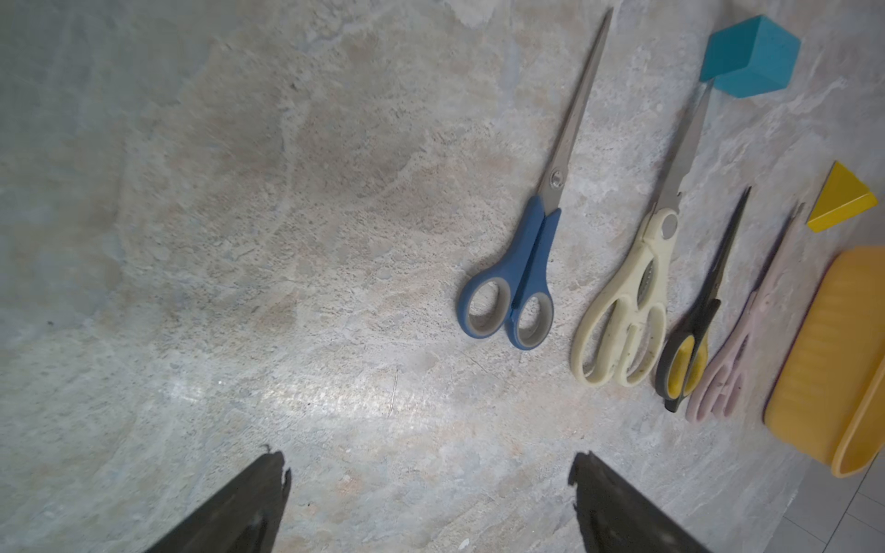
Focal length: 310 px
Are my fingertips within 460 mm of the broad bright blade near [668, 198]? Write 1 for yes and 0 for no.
1
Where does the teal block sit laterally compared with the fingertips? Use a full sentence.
To line the gripper up with the teal block, it needs to move 180 mm to the right.
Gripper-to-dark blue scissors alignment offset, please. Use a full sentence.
The sideways and vertical offset from the gripper's axis to the dark blue scissors is 47 mm to the right and 20 mm up.
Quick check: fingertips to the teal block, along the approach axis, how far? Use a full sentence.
Projected onto the approach axis, the distance from the fingertips to the teal block comes to 149 mm.
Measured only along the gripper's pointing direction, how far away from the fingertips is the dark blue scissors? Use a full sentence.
Moving straight along its axis, the tool tip reaches the level of the dark blue scissors after 90 mm.
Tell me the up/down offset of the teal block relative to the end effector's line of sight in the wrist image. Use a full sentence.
Aligning the fingers with the teal block, as seen in the wrist camera, takes a vertical move of 119 mm up.
